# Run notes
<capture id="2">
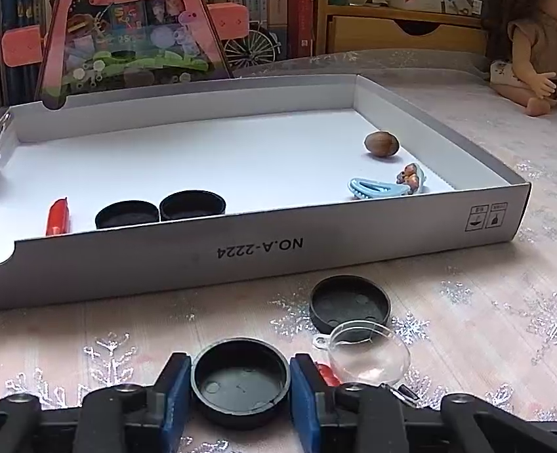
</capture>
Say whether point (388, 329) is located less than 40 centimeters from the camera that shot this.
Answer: Yes.
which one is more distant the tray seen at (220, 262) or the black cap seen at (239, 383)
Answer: The tray.
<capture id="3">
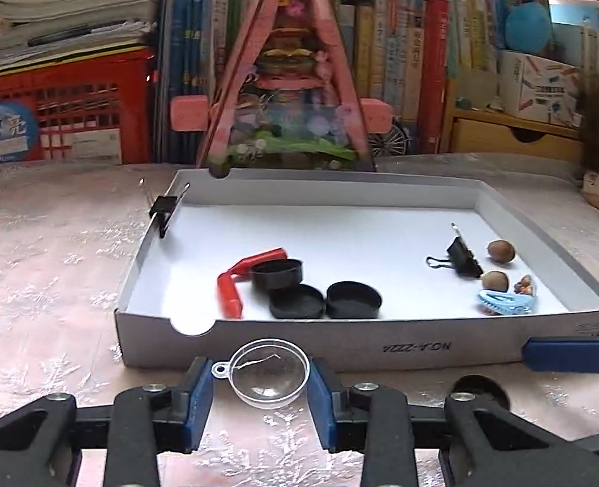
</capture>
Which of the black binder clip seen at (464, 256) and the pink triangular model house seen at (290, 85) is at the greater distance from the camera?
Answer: The pink triangular model house.
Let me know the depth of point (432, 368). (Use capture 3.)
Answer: 22.6 centimeters.
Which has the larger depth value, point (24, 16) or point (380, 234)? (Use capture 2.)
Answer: Point (24, 16).
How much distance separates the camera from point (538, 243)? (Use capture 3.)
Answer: 33.0 centimeters.
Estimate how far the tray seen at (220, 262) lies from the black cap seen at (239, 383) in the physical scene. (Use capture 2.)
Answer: 6.1 centimeters.
